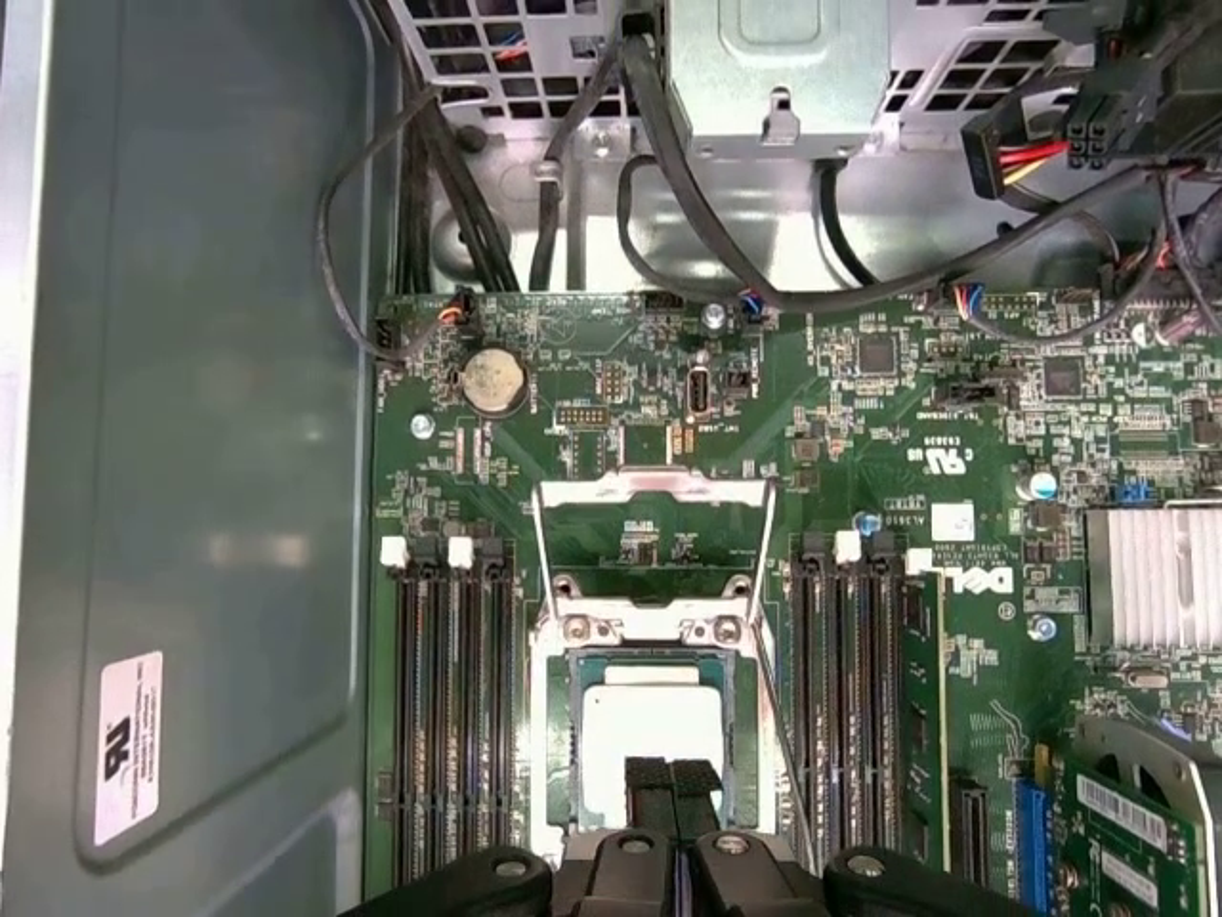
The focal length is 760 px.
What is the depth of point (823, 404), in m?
0.241
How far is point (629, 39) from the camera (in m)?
0.187
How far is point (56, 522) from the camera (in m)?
0.116
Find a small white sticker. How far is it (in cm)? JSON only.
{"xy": [128, 698], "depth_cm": 13.3}
